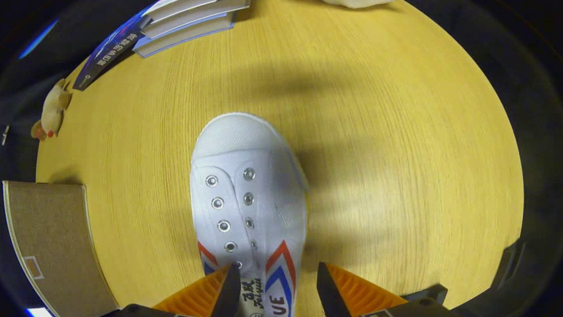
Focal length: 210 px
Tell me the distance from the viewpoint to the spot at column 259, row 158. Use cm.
13.4 centimetres
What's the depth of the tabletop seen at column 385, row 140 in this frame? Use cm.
16.7 centimetres
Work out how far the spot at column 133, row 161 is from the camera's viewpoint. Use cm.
21.3 centimetres
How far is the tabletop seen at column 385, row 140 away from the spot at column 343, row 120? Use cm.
4.3 centimetres
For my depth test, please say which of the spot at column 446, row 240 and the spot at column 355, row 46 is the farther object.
the spot at column 355, row 46
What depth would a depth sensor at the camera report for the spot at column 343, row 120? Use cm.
17.6 centimetres
